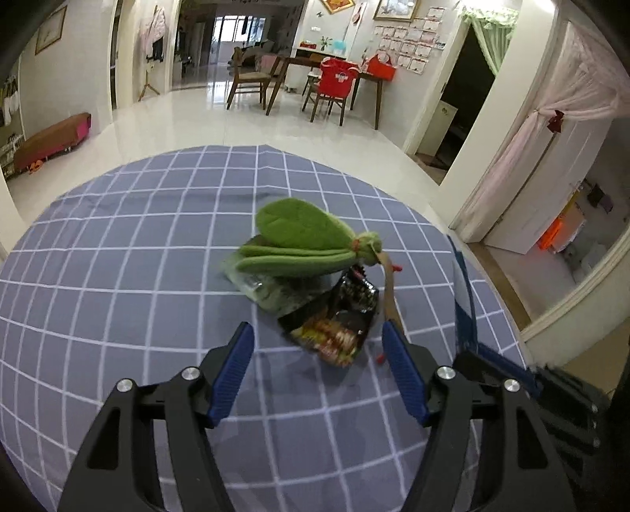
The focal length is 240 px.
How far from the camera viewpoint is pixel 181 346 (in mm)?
110

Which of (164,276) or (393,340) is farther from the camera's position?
(164,276)

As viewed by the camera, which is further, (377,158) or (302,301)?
(377,158)

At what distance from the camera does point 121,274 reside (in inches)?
4.89

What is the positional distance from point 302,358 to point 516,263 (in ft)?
7.707

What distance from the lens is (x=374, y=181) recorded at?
1.731 metres

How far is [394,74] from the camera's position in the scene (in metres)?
2.128

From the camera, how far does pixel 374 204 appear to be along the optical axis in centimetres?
23.6

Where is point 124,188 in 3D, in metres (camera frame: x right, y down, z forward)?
(-0.194, -0.075, 0.176)

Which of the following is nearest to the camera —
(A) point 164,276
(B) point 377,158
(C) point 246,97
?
(A) point 164,276

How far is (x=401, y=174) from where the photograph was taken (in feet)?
6.487

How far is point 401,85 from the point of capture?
209.8cm

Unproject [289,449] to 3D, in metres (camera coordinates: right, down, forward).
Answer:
(-0.014, 0.088, 0.089)

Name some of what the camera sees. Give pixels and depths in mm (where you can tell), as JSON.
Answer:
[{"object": "green plush leaf", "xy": [299, 240], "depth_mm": 137}, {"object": "checked blue tablecloth", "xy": [118, 276], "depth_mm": 122}, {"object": "low bench", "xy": [51, 138]}, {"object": "dark snack packet", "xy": [335, 323], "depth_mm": 126}, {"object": "glossy tiled floor", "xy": [205, 122], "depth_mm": 1855}, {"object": "tan strip", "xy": [388, 292]}]

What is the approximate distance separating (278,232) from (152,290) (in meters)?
0.089

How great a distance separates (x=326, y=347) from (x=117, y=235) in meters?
0.177

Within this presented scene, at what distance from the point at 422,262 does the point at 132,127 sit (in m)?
2.837

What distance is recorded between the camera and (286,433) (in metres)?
0.094
